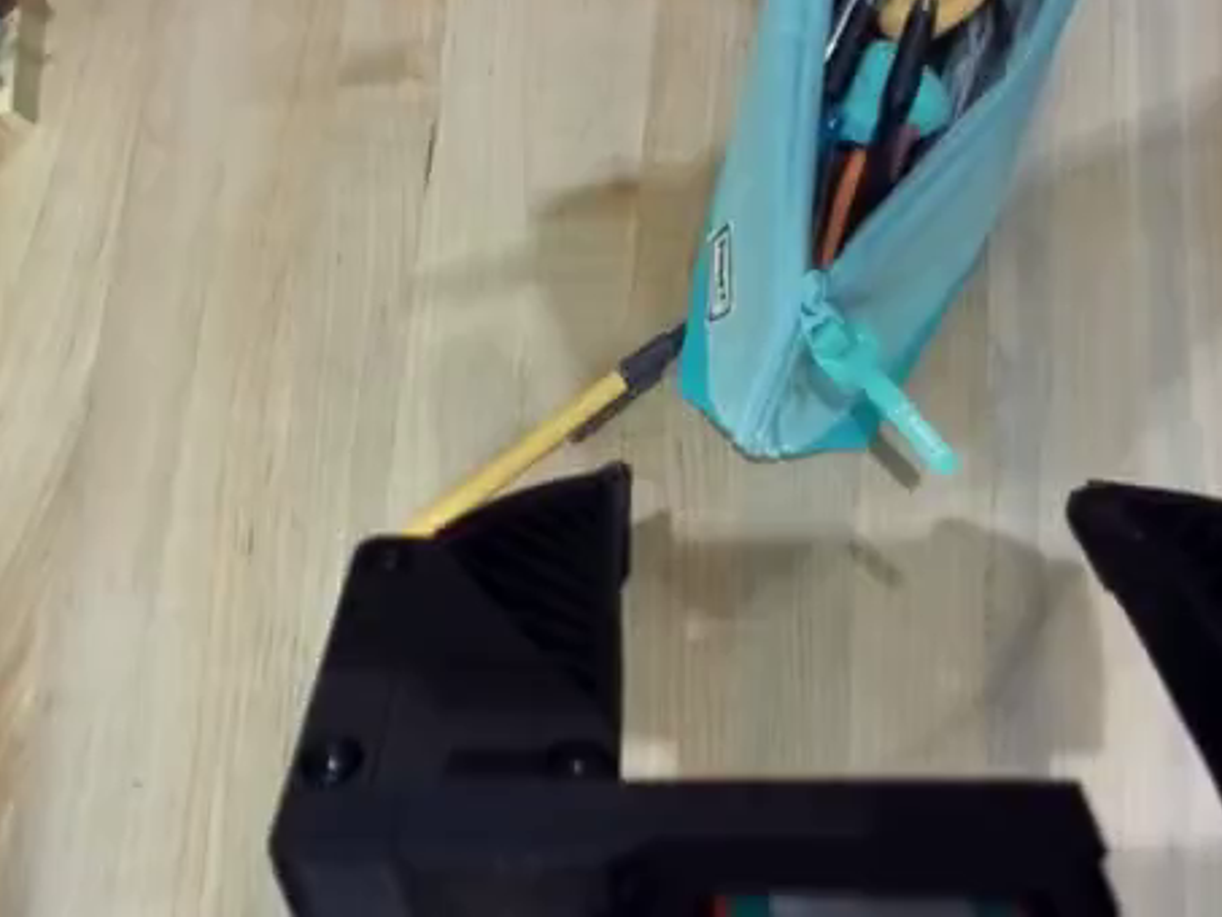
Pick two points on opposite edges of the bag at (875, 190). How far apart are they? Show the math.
Actual size ~ 9.3 cm
Edge pixels: (726, 154), (996, 220)
Size in pixels = sqrt((996 - 726)**2 + (220 - 154)**2) = 278 px
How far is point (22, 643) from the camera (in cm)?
40.0
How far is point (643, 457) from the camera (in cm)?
38.0
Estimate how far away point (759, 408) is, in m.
0.326
